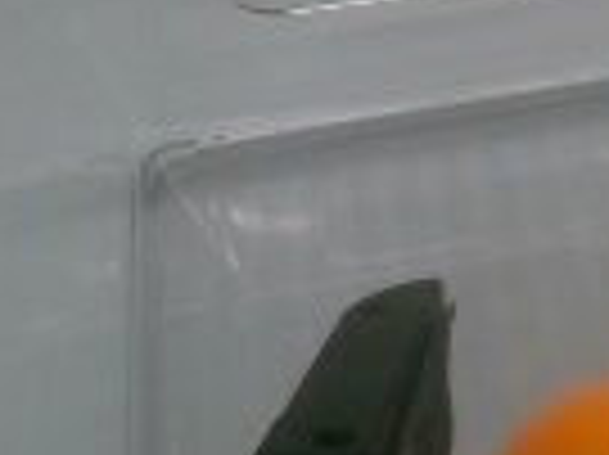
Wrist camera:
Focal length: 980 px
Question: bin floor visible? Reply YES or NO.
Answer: YES

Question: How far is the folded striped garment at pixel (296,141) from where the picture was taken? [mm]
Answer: no folded striped garment in this image

